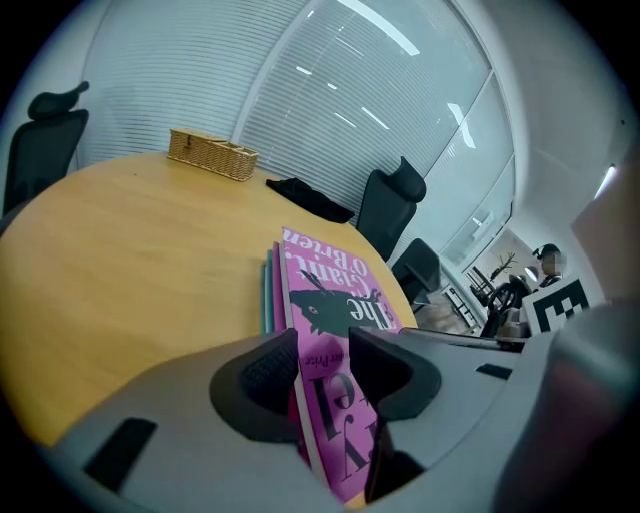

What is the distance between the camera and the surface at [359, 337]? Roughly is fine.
approximately 8 centimetres
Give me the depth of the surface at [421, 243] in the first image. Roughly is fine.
approximately 102 centimetres
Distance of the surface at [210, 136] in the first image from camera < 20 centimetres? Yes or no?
no
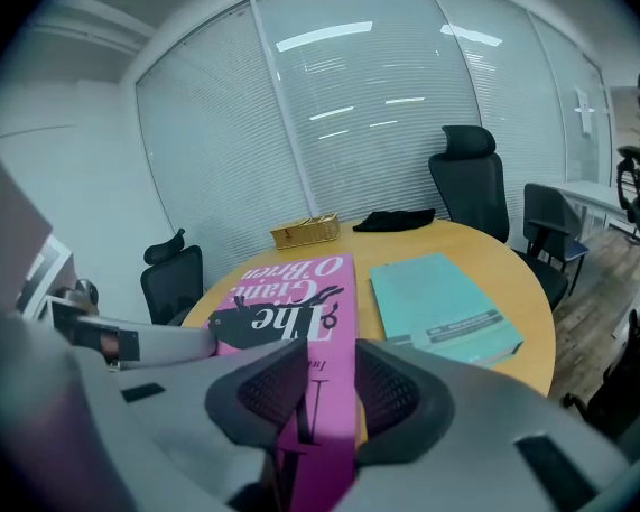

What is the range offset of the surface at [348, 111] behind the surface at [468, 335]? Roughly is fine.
approximately 51 centimetres
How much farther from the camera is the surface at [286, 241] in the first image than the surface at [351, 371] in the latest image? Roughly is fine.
4 centimetres
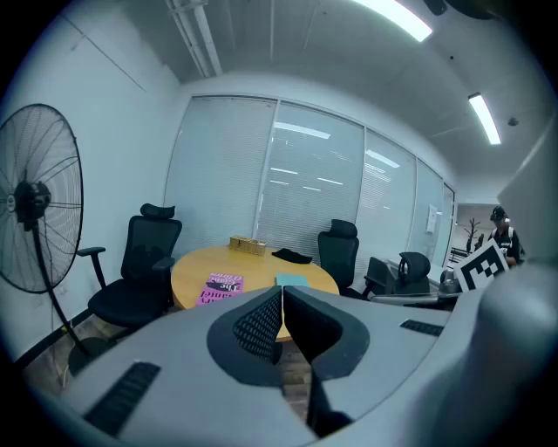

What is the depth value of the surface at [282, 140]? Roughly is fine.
approximately 119 centimetres
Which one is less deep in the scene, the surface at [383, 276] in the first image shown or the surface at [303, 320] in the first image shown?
the surface at [303, 320] in the first image shown
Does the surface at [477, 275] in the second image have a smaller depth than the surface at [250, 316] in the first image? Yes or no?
no
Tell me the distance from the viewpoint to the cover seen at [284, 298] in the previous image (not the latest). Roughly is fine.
approximately 15 centimetres
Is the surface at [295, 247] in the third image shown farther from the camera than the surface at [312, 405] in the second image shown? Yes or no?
yes
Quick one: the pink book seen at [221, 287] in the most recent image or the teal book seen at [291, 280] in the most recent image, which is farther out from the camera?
the teal book
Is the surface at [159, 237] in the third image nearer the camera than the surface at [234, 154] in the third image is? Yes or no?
yes
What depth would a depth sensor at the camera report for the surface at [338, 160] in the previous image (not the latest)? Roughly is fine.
approximately 77 centimetres
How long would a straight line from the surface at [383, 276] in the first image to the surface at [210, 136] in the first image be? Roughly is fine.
approximately 85 centimetres
